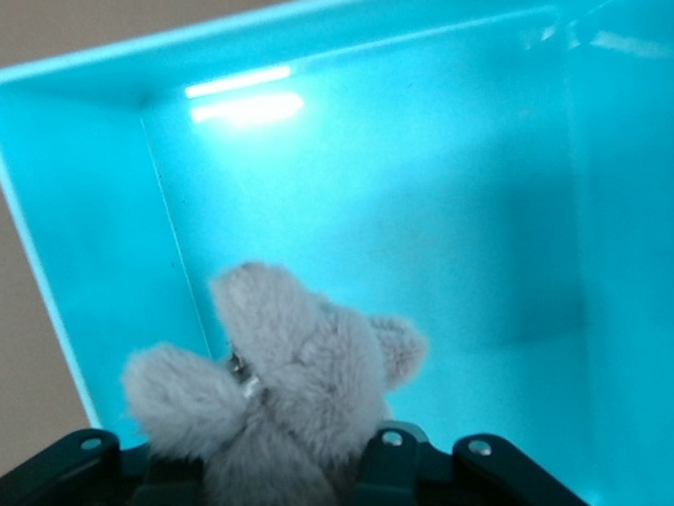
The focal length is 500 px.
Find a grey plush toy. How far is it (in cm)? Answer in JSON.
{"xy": [281, 422], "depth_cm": 11.2}
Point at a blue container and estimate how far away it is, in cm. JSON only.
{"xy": [481, 148], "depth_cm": 25.8}
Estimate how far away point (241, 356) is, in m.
0.125
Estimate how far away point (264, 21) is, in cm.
15.7
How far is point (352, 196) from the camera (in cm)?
27.0
